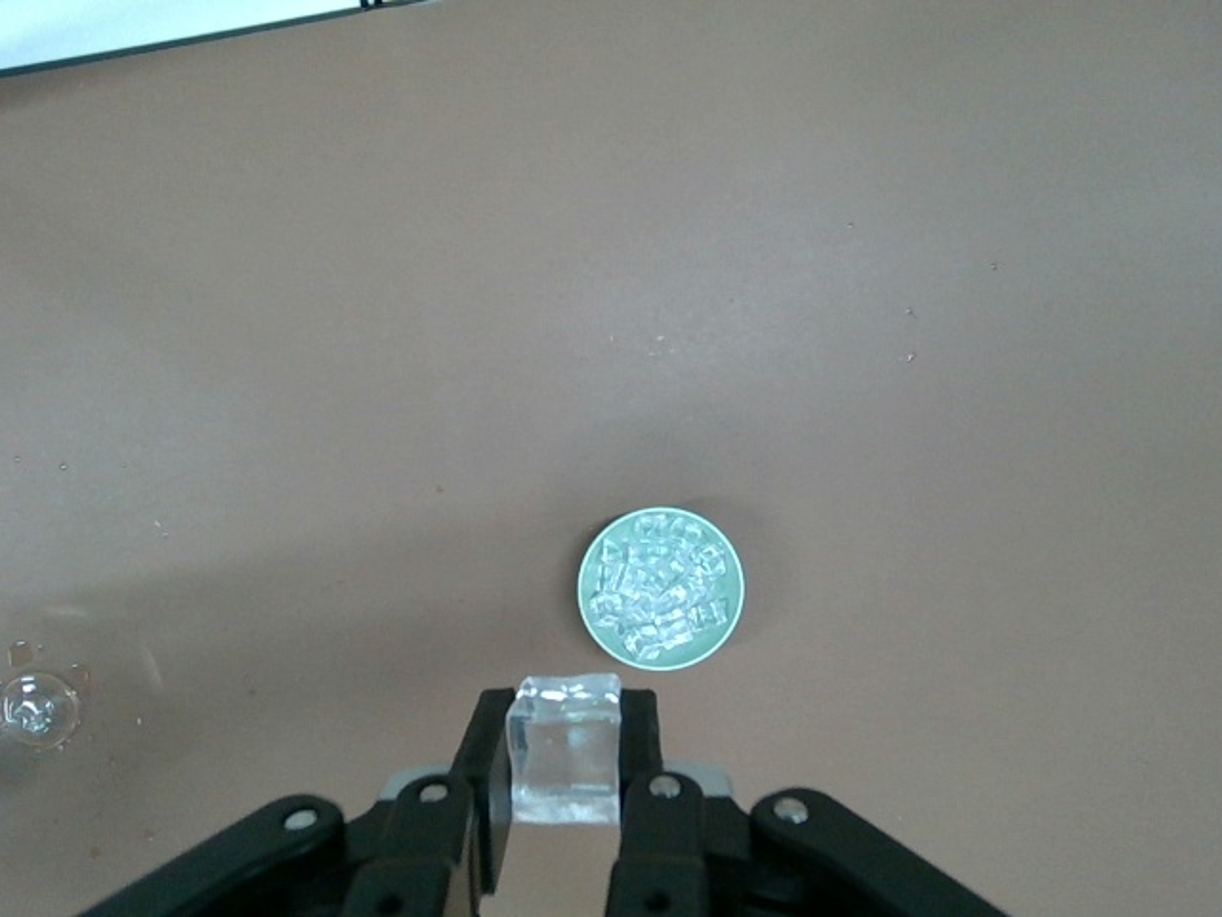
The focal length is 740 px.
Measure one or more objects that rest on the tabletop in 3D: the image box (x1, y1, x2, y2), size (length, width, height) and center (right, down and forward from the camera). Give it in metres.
- mint green bowl: [577, 506, 745, 671]; [0.132, 0.129, 0.049]; [0.040, 0.105, 0.619] m

